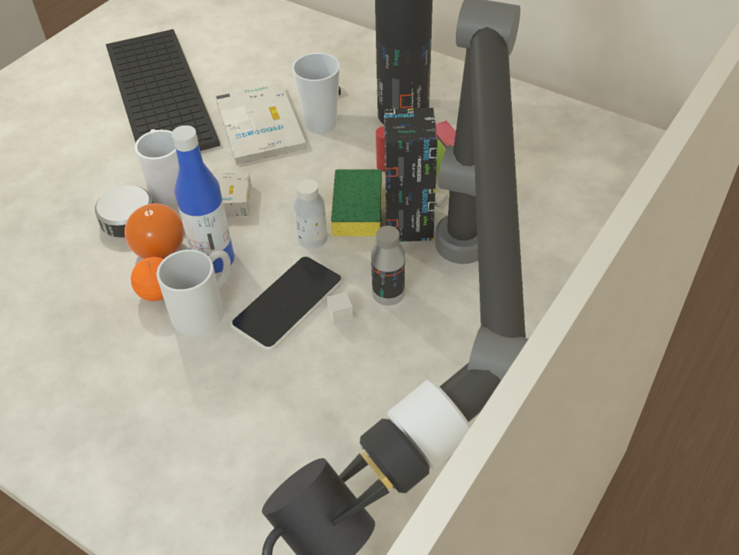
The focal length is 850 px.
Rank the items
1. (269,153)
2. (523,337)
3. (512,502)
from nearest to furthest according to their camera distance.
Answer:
(512,502)
(523,337)
(269,153)

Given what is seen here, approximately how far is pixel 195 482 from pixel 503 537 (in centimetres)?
40.6

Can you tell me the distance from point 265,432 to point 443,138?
575 millimetres

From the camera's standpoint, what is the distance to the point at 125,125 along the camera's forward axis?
1446 mm

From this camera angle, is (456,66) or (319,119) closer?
(319,119)

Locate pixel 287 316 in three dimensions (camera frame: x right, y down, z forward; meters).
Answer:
(-0.111, 0.053, 1.149)

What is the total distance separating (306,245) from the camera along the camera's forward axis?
4.065 feet

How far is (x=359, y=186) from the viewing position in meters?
1.27

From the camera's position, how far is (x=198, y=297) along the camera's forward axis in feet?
3.58

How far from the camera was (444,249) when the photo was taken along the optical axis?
120.4 centimetres

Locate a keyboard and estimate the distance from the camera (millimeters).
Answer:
(159, 87), 1486 millimeters

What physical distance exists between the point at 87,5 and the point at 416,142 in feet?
9.30

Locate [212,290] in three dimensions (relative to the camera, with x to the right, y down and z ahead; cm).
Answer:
(-20.5, 1.7, 110.5)

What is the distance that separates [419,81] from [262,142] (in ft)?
0.89

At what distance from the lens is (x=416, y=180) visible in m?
1.16

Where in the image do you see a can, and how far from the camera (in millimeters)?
(119,207), 1260 millimeters

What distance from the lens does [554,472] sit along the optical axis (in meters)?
0.90

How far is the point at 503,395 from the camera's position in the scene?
1.849ft

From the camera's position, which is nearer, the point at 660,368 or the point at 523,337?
the point at 523,337
